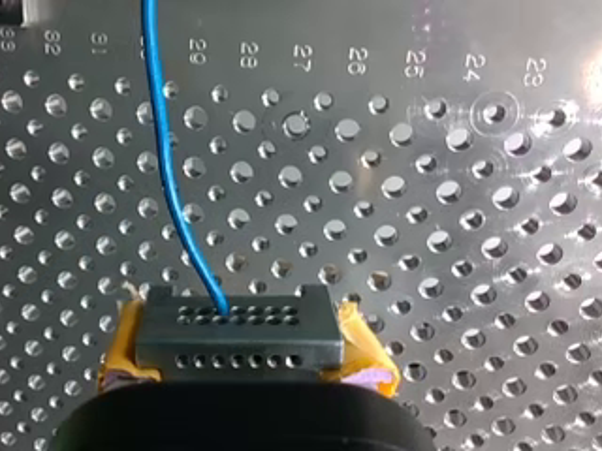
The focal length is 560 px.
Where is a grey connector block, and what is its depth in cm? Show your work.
Position in the image: (273, 342)
Edges: (138, 333), (339, 333)
Span in the image = 339 - 138 = 201 px
Physical span ≈ 4.0 cm
Depth = focal length × physical span / span in the image = 560 × 4.0 / 201 = 11.1 cm
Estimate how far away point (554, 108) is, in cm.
19.8
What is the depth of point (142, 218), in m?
0.246
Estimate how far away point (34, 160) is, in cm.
24.7
